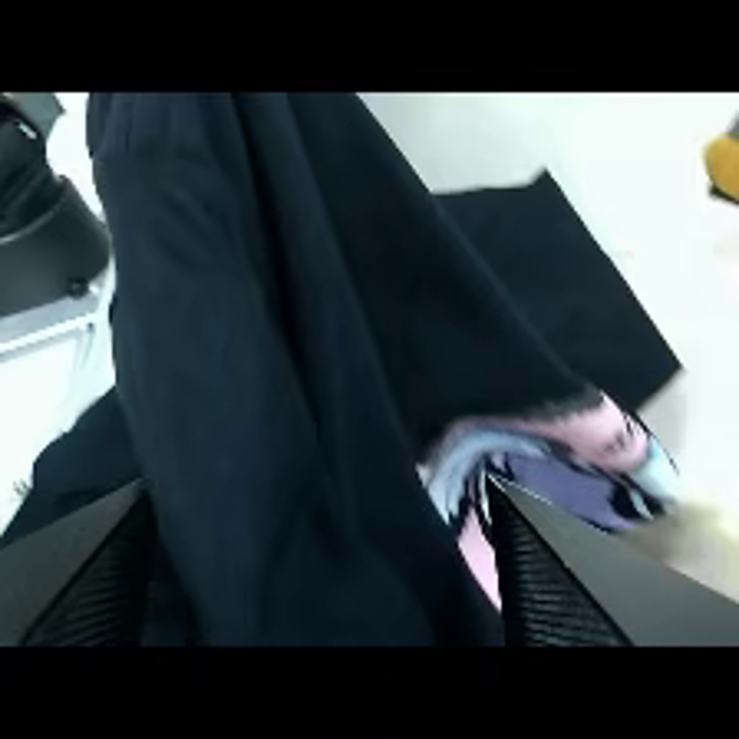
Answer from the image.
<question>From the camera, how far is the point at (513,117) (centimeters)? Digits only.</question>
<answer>64.4</answer>
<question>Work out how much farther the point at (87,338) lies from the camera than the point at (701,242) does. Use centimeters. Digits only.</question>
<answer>18.8</answer>
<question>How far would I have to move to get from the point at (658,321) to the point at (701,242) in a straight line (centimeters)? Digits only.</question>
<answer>7.0</answer>
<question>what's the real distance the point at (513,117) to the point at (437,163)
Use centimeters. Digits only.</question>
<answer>7.7</answer>
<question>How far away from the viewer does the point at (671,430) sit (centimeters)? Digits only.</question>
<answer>38.8</answer>
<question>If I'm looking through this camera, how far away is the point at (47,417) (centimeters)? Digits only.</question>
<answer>59.9</answer>
